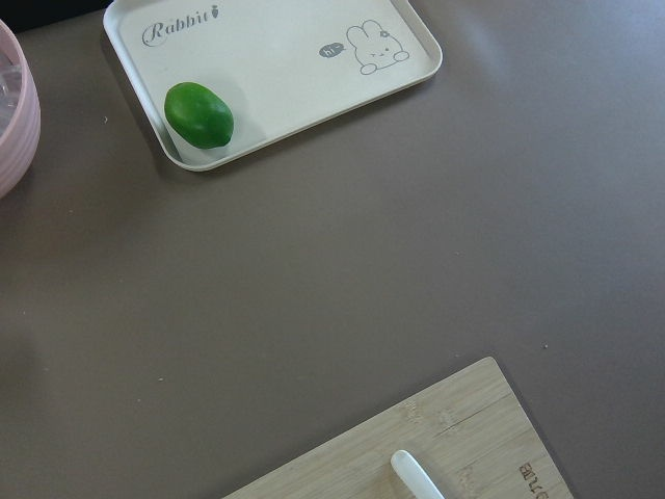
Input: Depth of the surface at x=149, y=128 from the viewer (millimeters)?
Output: Approximately 441 mm
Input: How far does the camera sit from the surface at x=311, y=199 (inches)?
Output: Approximately 17.2 in
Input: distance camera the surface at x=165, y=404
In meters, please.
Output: Approximately 0.373 m
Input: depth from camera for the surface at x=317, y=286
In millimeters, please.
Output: Approximately 414 mm
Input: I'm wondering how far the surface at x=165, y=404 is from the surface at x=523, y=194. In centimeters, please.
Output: Approximately 36.3 cm
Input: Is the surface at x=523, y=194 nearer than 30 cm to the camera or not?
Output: No
